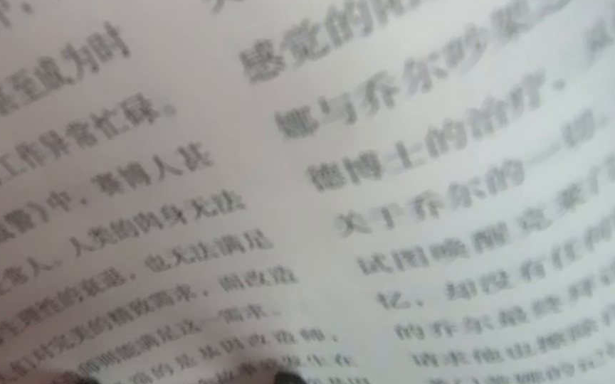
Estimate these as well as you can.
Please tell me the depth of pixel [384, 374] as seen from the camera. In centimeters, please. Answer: Close to 10.1 centimeters.
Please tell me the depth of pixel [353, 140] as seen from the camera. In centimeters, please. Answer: Close to 6.6 centimeters.
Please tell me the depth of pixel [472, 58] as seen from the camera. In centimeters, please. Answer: Close to 6.1 centimeters.
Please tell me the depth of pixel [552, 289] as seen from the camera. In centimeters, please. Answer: Close to 9.0 centimeters.
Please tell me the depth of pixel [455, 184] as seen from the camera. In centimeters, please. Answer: Close to 7.2 centimeters.
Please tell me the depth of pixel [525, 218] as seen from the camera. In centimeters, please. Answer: Close to 7.9 centimeters.
